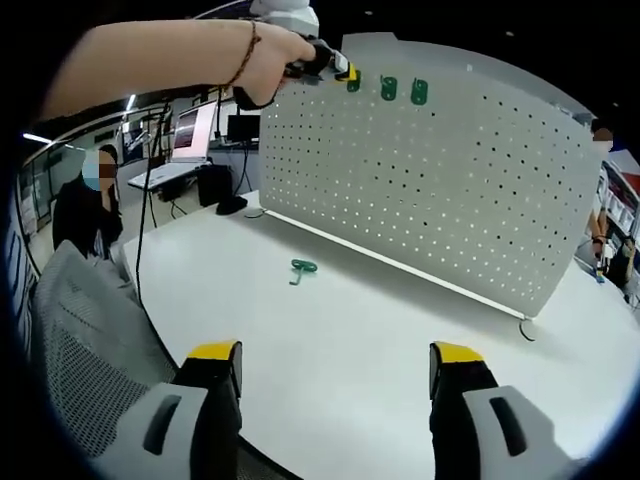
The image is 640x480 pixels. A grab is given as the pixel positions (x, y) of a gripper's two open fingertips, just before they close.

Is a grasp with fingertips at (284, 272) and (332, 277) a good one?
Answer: No

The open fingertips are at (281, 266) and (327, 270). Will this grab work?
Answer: Yes

